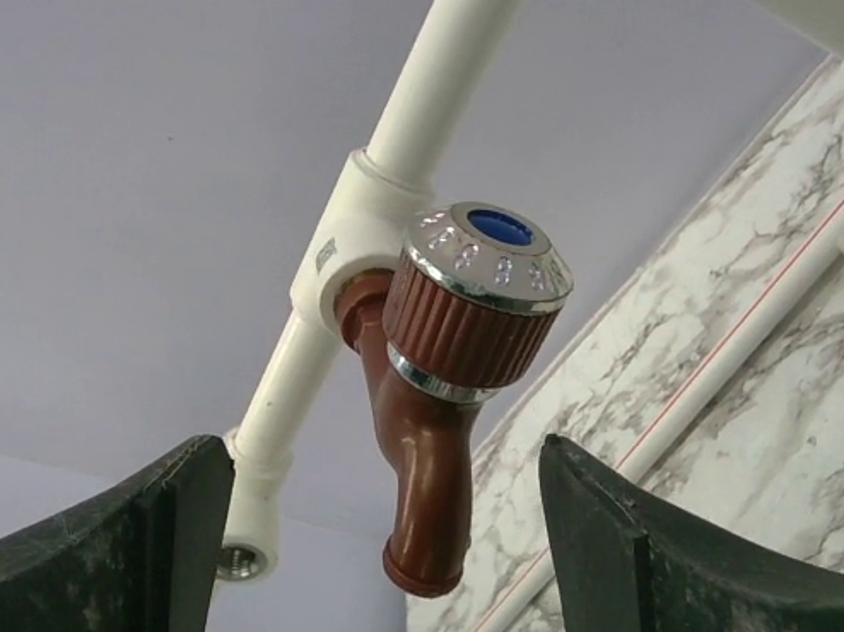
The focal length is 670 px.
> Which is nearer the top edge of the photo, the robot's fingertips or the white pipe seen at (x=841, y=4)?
the white pipe seen at (x=841, y=4)
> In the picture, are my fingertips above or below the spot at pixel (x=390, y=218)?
below
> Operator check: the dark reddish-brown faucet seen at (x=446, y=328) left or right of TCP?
right
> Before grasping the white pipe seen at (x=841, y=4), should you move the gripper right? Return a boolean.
true
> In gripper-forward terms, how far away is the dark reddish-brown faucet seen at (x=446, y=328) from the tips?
1.2 cm
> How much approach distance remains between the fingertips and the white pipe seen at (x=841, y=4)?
14.2 cm
